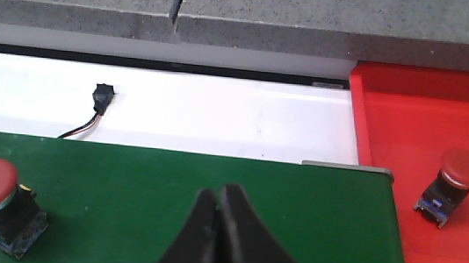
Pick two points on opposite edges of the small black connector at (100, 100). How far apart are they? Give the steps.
Actual span ~ 3.5 cm
Edge pixels: (95, 110), (108, 85)
Span in pixels = sqrt((108 - 95)**2 + (110 - 85)**2) = 28 px
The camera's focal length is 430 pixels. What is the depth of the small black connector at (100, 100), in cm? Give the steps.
Distance from the camera = focal length * actual span / span in pixels = 430 * 3.5 / 28 = 53.8 cm
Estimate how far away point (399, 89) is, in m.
0.526
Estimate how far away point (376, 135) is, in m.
0.488
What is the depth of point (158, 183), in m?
0.365
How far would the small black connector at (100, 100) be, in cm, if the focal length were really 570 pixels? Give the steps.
Distance from the camera = focal length * actual span / span in pixels = 570 * 3.5 / 28 = 71.2 cm
